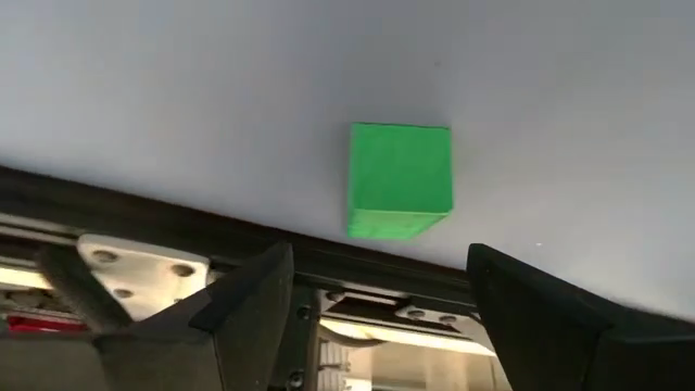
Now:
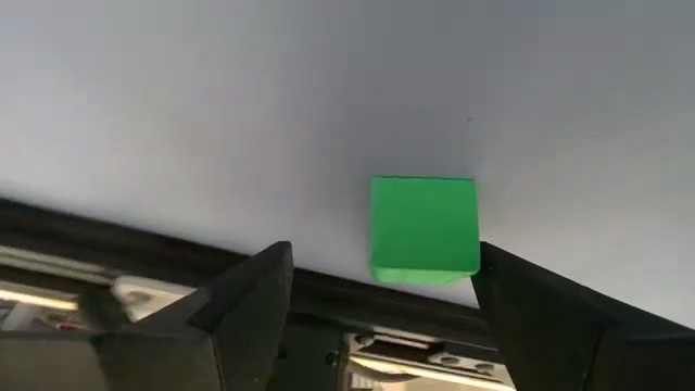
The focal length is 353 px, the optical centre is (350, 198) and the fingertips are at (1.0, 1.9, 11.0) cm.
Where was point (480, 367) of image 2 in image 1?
[444, 320]
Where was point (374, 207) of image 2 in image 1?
[352, 155]
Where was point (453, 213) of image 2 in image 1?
[428, 160]
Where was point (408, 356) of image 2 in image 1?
[376, 313]
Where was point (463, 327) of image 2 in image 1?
[432, 283]
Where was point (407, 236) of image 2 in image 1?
[383, 180]
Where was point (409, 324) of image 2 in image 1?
[380, 280]
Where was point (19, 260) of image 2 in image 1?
out of view
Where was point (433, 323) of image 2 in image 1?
[405, 279]
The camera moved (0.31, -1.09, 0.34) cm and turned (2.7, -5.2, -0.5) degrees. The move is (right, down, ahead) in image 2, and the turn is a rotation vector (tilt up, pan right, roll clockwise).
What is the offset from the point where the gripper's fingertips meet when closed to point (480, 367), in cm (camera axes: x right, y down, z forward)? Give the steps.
Same point in image 1: (444, 320)
Lens distortion: small
Without the rotation = (444, 320) rotated by (-2.7, 5.2, 0.5) degrees = (480, 344)
Shift in y = 344 - 367 = -23 px
Pixels from centre = 344 - 198 = 146 px
Depth = (focal length * move down - pixels from centre * move ahead) / shift = (353 * (-1.09) - 146 * 0.34) / (-23) = (-384.77 - 49.64) / (-23) = -434.41 / (-23) = 18.9 cm
Right of the camera = (x - centre x) * depth / focal length = (480 - 350) * 18.9 / 353 = 7.0 cm
Down from the camera = (y - centre y) * depth / focal length = (367 - 198) * 18.9 / 353 = 9.0 cm
From the fingertips = (right, down, depth) - fingertips = (7.0, 9.0, 18.9) - (1.0, 1.9, 11.0) = (6.0, 7.1, 7.9) cm
Between the fingers? no
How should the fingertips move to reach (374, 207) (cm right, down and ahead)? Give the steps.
Same point in image 1: (352, 155)
Lens distortion: small
Without the rotation = (352, 155) rotated by (-2.7, 5.2, 0.5) degrees = (384, 172)
Shift in y = 172 - 207 = -35 px
Pixels from centre = 172 - 198 = -26 px
Depth = (focal length * move down - pixels from centre * move ahead) / shift = (353 * (-1.09) - (-26) * 0.34) / (-35) = (-384.77 - (-8.84)) / (-35) = -375.93 / (-35) = 10.7 cm
Right of the camera = (x - centre x) * depth / focal length = (374 - 350) * 10.7 / 353 = 0.7 cm
Down from the camera = (y - centre y) * depth / focal length = (207 - 198) * 10.7 / 353 = 0.3 cm
From the fingertips = (right, down, depth) - fingertips = (0.7, 0.3, 10.7) - (1.0, 1.9, 11.0) = (-0.3, -1.6, -0.3) cm
Between the fingers? maybe
